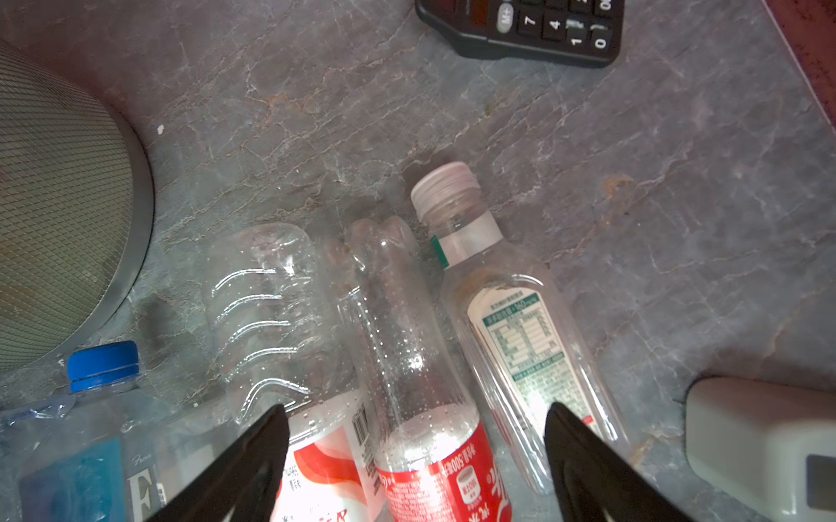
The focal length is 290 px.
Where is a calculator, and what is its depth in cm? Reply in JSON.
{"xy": [564, 31], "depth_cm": 19.6}
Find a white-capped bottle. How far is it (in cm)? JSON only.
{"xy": [527, 354], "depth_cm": 14.1}
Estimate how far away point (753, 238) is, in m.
0.192
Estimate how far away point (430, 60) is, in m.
0.222
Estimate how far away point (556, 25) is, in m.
0.196
